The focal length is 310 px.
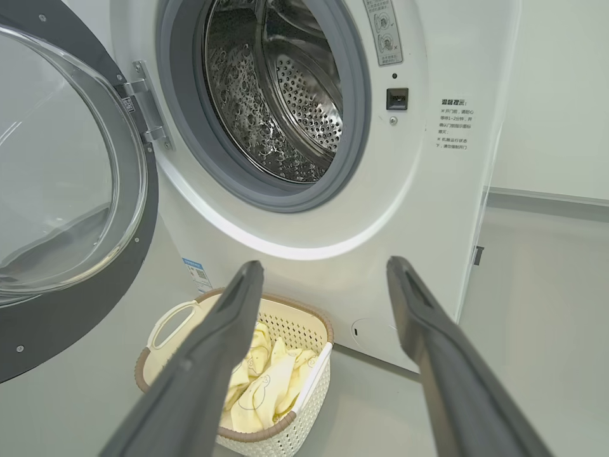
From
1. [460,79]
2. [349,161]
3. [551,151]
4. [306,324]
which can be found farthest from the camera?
[551,151]

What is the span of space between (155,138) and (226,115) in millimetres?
122

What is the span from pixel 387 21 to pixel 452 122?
10.9 cm

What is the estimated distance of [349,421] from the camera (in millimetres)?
498

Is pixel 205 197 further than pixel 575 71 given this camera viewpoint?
No

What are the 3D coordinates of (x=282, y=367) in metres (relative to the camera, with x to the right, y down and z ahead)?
(-0.034, 0.214, 0.494)

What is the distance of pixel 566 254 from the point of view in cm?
71.9

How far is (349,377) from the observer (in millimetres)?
559

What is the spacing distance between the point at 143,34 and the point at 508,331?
0.78 metres

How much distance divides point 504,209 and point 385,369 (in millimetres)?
655

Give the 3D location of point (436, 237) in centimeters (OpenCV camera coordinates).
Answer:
(15.1, 1.0, 35.5)

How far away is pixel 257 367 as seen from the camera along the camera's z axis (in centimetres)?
54.9

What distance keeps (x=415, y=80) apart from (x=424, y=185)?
0.343 feet

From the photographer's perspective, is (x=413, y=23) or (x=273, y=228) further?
(x=273, y=228)

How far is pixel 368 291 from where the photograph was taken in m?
0.46

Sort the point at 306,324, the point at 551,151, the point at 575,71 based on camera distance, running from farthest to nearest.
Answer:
the point at 551,151 > the point at 575,71 > the point at 306,324

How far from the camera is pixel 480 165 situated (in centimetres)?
29.0

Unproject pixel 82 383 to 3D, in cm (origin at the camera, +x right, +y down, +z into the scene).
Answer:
(-43.8, 30.6, 64.0)

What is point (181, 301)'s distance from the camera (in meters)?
0.79

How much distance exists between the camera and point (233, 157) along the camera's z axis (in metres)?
0.54

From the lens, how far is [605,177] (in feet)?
2.40

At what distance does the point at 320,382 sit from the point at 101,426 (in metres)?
0.42
